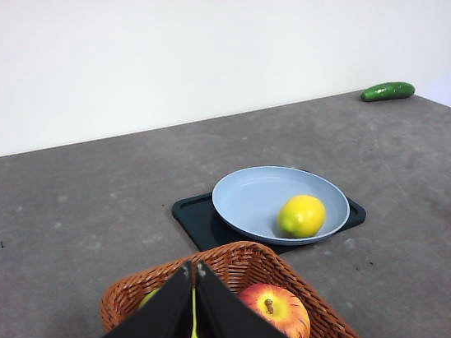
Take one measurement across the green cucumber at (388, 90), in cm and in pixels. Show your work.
True size ≈ 15.8 cm
Endpoints: (360, 94), (415, 88)
Size in pixels = √((415 − 360)² + (94 − 88)²) = 55 px
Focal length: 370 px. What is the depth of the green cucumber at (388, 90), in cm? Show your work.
Distance = focal length × true size / size in pixels = 370 × 15.8 / 55 = 106.3 cm
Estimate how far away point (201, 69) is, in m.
0.829
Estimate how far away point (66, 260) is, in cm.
49.7
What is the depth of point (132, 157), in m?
0.739
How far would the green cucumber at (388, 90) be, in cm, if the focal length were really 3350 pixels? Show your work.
Distance = focal length × true size / size in pixels = 3350 × 15.8 / 55 = 962.4 cm
